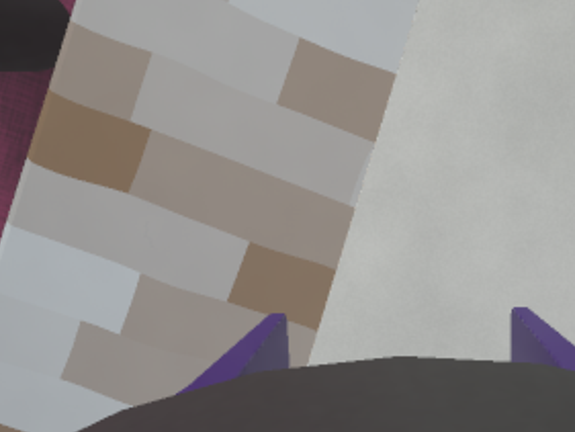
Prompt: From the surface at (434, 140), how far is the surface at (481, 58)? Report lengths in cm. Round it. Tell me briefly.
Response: About 2 cm.

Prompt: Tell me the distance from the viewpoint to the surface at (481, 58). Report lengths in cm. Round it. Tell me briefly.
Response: 19 cm, roughly.

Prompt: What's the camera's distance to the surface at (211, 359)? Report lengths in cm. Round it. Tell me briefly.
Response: Depth: 21 cm.

